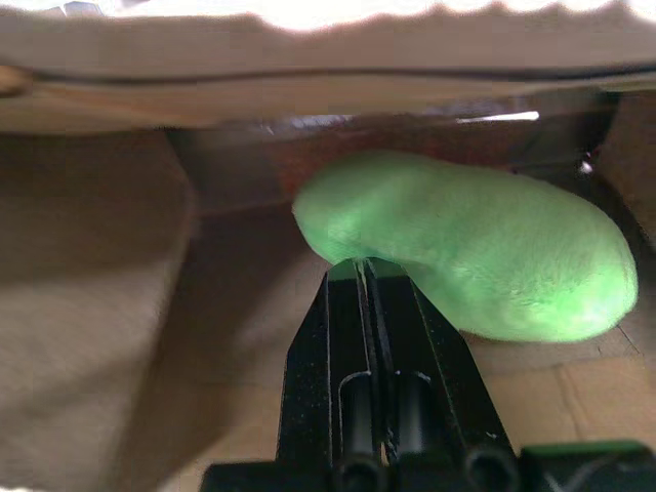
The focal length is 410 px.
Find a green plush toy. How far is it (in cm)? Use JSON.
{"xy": [518, 260], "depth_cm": 9.5}
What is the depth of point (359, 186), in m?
0.109
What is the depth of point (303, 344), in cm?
7.2
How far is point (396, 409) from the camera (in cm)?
6.4
